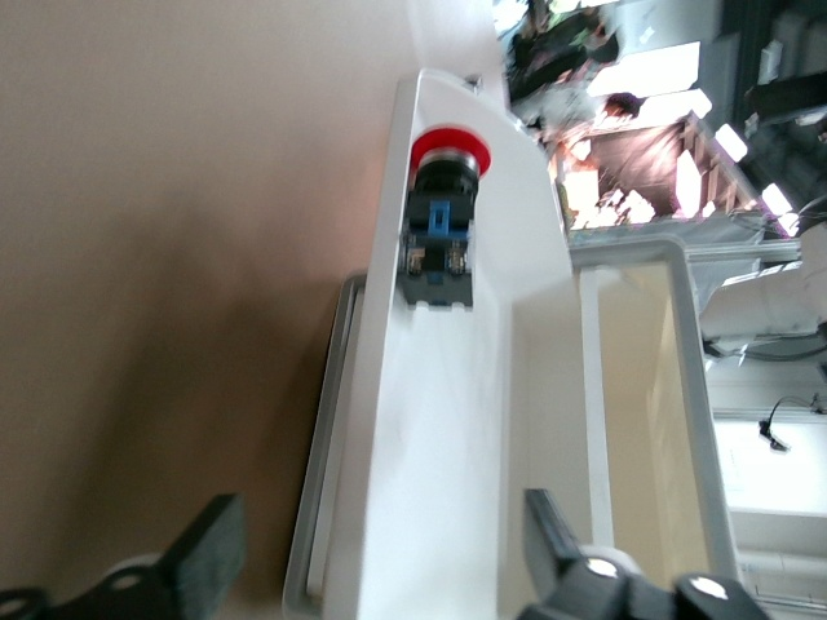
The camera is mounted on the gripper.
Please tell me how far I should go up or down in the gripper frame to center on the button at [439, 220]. 3.9 in up
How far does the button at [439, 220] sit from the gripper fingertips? 4.8 in
